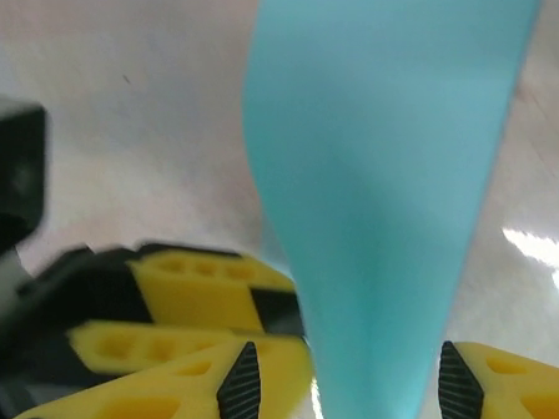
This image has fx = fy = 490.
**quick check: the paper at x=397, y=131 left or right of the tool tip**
Pretty sure it's right.

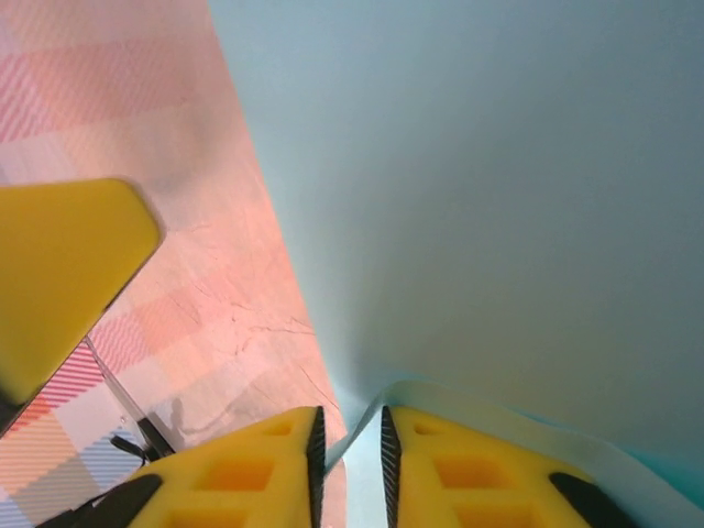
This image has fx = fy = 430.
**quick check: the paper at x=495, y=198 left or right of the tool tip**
Pretty sure it's right.

